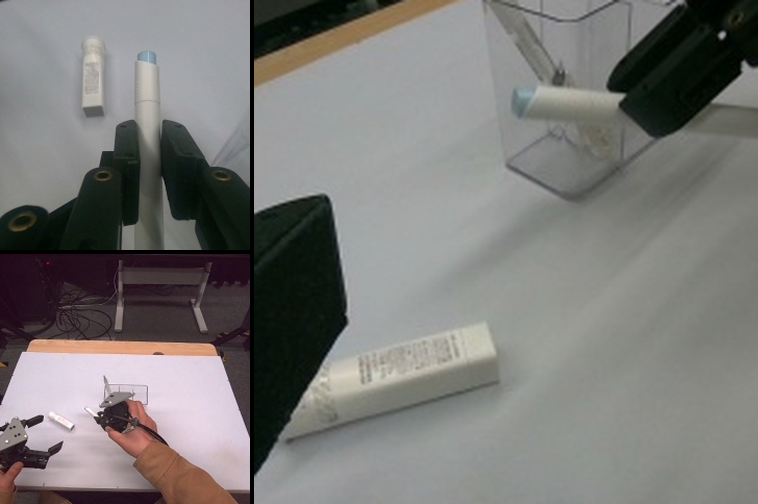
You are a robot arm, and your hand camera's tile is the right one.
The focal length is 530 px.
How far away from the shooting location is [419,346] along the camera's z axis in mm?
215

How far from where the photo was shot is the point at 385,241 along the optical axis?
291 mm

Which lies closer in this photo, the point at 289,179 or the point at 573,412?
the point at 573,412

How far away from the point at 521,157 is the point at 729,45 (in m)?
0.15

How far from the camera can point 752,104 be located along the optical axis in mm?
347

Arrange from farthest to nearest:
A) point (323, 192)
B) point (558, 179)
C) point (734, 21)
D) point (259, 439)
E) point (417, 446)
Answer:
point (323, 192) → point (558, 179) → point (417, 446) → point (734, 21) → point (259, 439)

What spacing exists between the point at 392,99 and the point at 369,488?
0.29 metres

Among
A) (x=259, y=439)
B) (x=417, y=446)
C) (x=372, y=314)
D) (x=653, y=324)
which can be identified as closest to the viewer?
(x=259, y=439)

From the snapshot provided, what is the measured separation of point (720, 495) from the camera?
179mm

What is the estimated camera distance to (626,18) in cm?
24.6

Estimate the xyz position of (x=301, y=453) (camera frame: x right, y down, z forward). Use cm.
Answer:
(-7.8, 7.8, 21.1)

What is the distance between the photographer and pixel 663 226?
27.5 centimetres

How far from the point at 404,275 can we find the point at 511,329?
67 mm

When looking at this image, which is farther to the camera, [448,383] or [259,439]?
[448,383]

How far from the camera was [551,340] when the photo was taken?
233 millimetres

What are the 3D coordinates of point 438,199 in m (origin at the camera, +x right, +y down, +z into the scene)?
(-0.039, -0.031, 0.312)

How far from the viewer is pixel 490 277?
0.26 meters

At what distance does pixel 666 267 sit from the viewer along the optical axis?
255mm

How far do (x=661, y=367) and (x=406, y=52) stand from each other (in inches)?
14.04

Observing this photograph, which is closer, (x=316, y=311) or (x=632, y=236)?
(x=316, y=311)

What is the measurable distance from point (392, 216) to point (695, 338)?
6.96 inches

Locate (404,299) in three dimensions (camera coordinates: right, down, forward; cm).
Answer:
(-4.8, 2.3, 26.1)

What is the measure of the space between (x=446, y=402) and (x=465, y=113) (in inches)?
8.81
